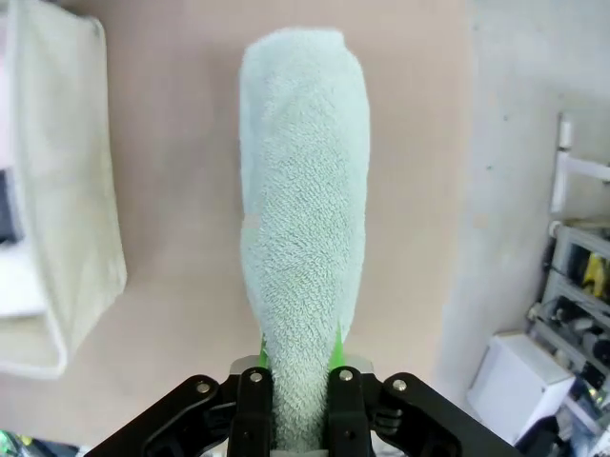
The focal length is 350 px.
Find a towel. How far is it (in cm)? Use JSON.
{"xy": [303, 104], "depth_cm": 15.0}
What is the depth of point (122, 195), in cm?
29.5
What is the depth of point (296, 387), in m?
0.103
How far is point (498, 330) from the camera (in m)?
1.668
